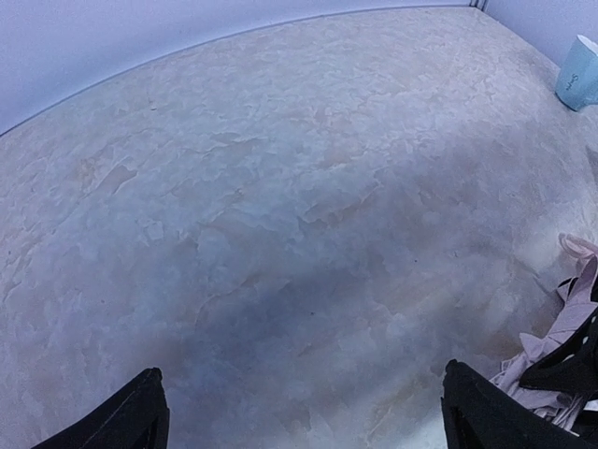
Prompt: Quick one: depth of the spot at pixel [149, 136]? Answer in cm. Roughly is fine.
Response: around 31 centimetres

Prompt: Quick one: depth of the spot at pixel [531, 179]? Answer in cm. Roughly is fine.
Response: around 30 centimetres

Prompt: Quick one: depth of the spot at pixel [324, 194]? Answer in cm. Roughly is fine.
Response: around 27 centimetres

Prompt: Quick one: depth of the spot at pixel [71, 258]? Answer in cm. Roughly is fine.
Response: around 23 centimetres

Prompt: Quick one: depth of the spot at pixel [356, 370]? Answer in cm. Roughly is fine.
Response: around 20 centimetres

